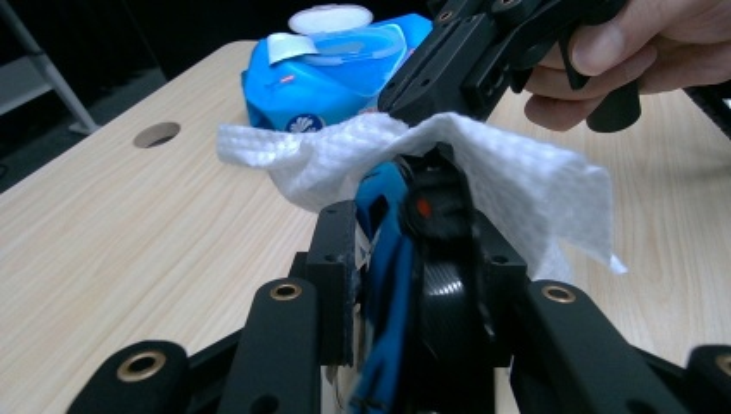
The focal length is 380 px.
1. Tell me whether the spot at pixel <238, 254> is closer to the camera than the spot at pixel <490, 280>. Yes or no?
no
2. 5.6 inches — is the blue pack @ <333, 73> closer than that to the camera? Yes or no?
no
3. Ranking the spot at pixel <37, 330> and the table @ <130, 225> by distance from the camera, which comes out farther? Use a full sentence.
Of the two, the spot at pixel <37, 330> and the table @ <130, 225>, the farther is the table @ <130, 225>.
4. Are the camera and the spot at pixel <80, 256> separated by more than 30 inches? Yes or no?
no
5. Out of the spot at pixel <574, 68> and the spot at pixel <109, 257>, which one is the farther away? Use a full sentence.
When the spot at pixel <574, 68> and the spot at pixel <109, 257> are compared by camera distance, the farther is the spot at pixel <109, 257>.
